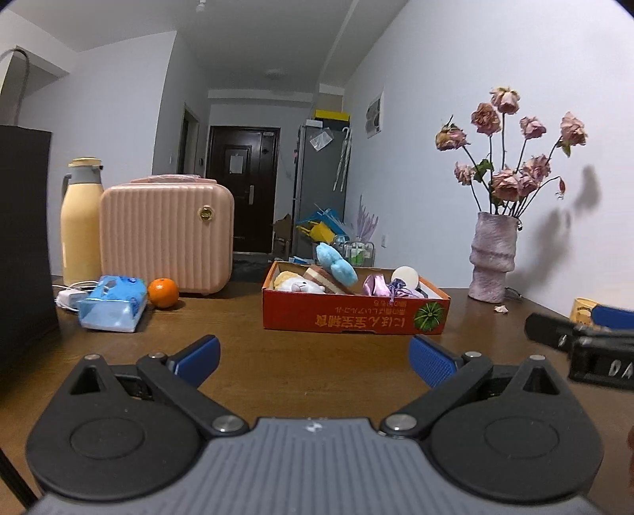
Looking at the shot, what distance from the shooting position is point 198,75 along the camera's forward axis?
321.5cm

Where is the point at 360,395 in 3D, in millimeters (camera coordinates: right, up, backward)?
(53, -156, -326)

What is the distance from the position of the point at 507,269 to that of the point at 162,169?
3.10 m

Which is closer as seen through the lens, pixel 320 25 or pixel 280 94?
pixel 320 25

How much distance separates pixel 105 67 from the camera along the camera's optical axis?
6.579 ft

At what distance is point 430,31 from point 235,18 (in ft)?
6.22

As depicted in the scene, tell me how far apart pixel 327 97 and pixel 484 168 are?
3.58 m

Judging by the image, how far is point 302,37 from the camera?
8.025ft

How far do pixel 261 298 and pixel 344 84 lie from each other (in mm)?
3747

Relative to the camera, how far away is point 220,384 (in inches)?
12.71

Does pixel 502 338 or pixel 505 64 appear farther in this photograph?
pixel 505 64

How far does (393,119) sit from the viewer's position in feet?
6.33

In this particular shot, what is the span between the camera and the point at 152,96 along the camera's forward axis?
2222mm

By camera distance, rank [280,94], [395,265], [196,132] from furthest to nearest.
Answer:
[280,94], [196,132], [395,265]

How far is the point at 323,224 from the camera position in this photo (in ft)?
9.46

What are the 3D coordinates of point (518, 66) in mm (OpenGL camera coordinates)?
(734, 719, -697)

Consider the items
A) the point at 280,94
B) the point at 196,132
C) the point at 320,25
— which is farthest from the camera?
the point at 280,94

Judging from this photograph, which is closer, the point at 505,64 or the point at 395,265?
the point at 505,64

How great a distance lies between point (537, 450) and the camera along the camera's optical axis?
4.0 cm

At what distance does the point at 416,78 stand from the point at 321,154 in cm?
167.3

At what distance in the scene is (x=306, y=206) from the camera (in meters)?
3.20

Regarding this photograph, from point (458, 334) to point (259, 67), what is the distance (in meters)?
4.00

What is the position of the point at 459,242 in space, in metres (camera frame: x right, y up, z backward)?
(0.650, 0.100, -1.223)
